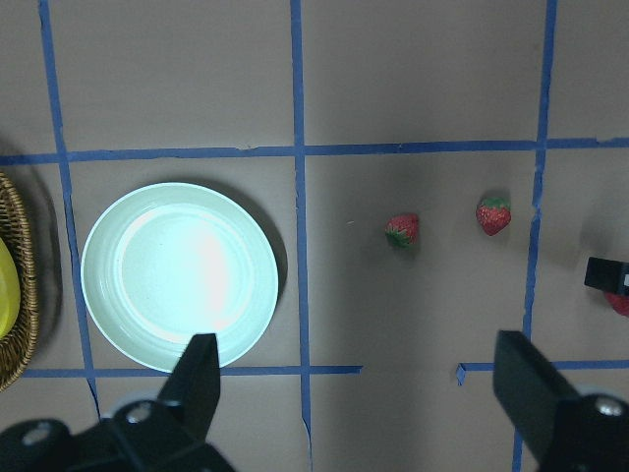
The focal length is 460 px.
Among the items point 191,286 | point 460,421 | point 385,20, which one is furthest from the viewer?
point 460,421

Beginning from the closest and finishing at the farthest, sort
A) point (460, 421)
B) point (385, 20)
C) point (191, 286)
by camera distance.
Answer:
point (385, 20)
point (191, 286)
point (460, 421)

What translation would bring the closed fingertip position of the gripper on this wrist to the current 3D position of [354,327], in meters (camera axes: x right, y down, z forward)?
(0.023, 0.062, 0.332)

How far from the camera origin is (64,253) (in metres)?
0.477

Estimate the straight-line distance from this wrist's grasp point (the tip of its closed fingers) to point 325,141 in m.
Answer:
0.320

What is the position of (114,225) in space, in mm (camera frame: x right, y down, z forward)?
(-206, -8, 456)

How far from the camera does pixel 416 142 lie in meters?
0.451

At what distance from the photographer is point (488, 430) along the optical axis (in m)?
0.515

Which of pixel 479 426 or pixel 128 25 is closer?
pixel 128 25

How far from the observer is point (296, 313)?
488mm

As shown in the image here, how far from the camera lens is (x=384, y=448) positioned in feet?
1.711

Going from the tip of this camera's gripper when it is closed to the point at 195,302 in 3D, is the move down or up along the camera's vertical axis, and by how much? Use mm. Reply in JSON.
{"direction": "down", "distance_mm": 33}

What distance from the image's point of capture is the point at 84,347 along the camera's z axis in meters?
0.499

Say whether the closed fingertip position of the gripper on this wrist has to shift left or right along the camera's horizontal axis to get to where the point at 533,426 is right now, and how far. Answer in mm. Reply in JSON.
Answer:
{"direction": "right", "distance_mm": 44}

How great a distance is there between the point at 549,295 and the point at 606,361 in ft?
0.337

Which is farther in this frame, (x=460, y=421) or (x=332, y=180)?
(x=460, y=421)

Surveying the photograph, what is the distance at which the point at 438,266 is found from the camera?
477 mm

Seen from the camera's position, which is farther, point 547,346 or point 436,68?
point 547,346

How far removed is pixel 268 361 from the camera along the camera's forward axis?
50.0cm

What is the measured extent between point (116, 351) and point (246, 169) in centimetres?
24.6

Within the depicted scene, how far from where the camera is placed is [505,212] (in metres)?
0.436

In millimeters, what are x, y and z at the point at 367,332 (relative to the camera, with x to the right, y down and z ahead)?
(48, 106, 492)

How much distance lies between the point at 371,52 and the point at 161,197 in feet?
0.806

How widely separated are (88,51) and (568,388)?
0.480m

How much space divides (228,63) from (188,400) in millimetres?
387

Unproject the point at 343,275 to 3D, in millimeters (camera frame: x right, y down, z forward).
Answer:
(22, 43, 480)

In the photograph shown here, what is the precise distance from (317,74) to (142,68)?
0.549 ft
